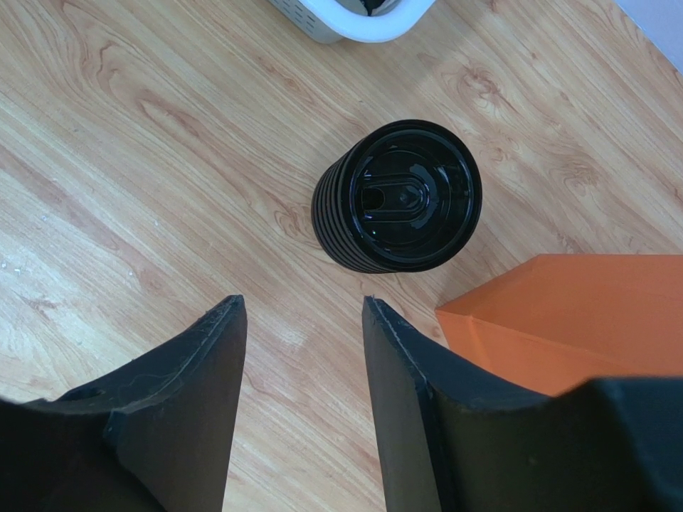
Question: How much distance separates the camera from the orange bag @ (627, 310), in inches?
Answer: The range from the camera to the orange bag @ (627, 310) is 9.7 inches.

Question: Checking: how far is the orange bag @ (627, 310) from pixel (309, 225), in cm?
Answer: The segment joining the orange bag @ (627, 310) and pixel (309, 225) has a length of 20.8 centimetres.

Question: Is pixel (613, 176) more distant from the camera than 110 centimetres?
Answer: no

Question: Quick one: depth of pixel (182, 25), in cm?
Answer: The camera is separated from pixel (182, 25) by 32.6 centimetres.

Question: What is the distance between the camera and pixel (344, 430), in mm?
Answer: Pixel (344, 430) is at a depth of 358 millimetres.

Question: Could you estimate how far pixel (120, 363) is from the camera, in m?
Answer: The estimated depth of pixel (120, 363) from the camera is 0.314 metres.

